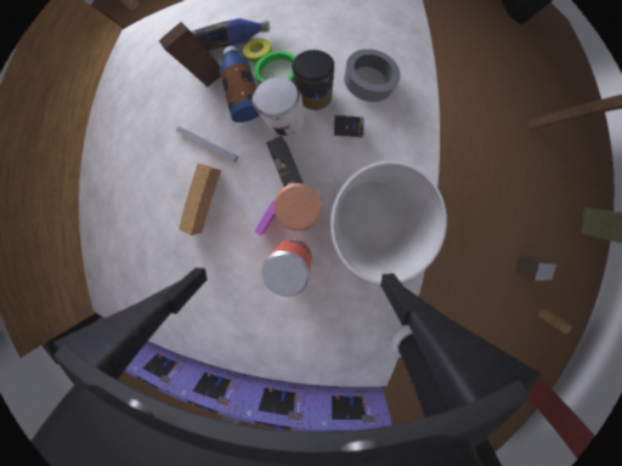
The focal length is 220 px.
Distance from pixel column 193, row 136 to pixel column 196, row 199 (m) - 0.15 m
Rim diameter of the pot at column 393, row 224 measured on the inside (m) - 0.16 m
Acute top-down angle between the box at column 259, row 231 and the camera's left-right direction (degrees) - 57 deg
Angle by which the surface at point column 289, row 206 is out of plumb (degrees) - 90 deg
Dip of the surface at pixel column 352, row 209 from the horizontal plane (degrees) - 0 deg
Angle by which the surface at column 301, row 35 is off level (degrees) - 0 deg
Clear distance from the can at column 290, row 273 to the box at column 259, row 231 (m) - 0.04 m
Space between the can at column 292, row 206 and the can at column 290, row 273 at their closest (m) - 0.03 m
